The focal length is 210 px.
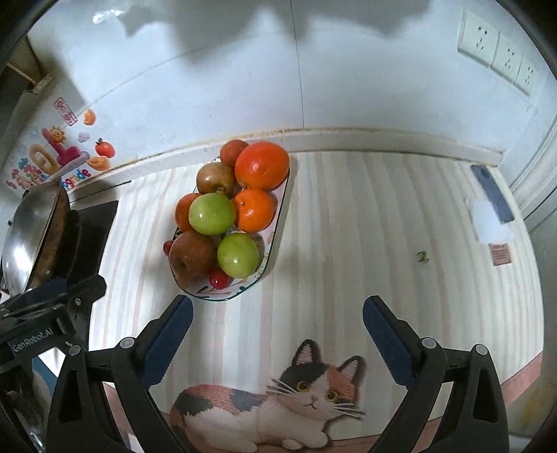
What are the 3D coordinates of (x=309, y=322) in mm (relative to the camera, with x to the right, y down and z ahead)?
(42, 111, 262)

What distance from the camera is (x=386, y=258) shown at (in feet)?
0.927

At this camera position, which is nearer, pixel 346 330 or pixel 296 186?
pixel 346 330

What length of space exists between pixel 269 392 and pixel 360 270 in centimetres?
20.7

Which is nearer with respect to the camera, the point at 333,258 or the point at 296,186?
the point at 333,258

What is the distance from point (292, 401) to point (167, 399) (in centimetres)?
19.2

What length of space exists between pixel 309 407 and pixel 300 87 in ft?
1.507

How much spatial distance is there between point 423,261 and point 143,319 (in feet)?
1.488

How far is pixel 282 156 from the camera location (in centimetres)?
30.5

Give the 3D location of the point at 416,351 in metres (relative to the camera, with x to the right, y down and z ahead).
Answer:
(0.057, 0.046, 0.065)

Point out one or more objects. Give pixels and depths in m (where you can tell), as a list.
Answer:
- phone [491, 193]
- steel wok [31, 229]
- patterned oblong fruit plate [278, 212]: 0.307 m

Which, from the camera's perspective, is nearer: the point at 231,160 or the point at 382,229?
the point at 382,229

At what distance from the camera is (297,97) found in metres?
0.296

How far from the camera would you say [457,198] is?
30.4 cm

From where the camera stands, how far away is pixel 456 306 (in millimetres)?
230

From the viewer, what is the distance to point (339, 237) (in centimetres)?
30.8

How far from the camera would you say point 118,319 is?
0.961ft

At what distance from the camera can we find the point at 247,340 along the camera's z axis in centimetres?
26.2
